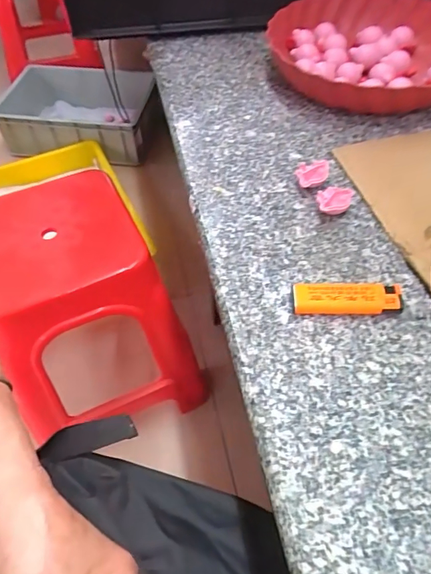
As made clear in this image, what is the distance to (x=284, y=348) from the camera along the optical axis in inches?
12.55

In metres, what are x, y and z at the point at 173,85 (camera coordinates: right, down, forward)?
(-0.050, -0.238, 0.529)

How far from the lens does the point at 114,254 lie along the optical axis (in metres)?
0.702

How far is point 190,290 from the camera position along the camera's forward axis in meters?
1.241

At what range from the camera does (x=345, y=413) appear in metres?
0.289

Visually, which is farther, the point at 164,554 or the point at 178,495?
the point at 178,495

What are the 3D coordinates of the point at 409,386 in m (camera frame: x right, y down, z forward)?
(0.129, 0.066, 0.298)

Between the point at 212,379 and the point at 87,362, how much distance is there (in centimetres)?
31.8

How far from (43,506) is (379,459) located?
0.190 meters

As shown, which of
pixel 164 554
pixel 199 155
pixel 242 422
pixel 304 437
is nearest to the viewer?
pixel 304 437

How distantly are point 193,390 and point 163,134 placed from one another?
0.932 m

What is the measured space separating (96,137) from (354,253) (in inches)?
51.84

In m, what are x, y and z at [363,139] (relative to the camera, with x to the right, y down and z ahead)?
(0.153, -0.152, 0.461)

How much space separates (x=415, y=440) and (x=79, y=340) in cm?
93.1

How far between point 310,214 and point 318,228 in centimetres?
1.7

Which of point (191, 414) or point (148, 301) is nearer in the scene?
point (148, 301)

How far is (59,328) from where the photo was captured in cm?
71.4

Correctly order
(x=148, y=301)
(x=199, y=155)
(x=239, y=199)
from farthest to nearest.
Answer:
(x=148, y=301)
(x=199, y=155)
(x=239, y=199)

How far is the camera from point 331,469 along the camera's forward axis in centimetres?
26.8

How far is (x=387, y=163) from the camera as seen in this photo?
1.393ft

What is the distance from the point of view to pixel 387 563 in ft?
0.784

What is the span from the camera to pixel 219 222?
394mm
